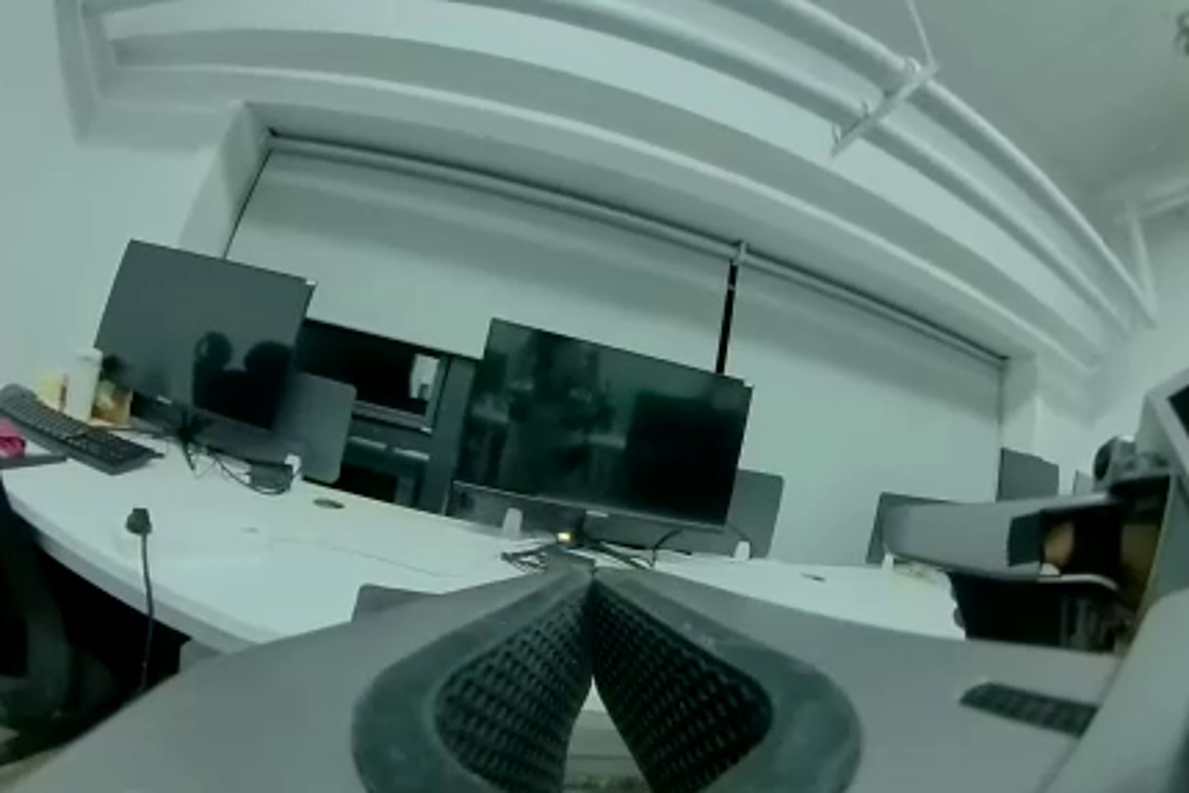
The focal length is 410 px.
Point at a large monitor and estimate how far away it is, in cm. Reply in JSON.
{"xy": [593, 426], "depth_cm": 85.4}
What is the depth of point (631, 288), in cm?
133.3
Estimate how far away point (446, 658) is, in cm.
6.0
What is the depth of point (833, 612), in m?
0.72
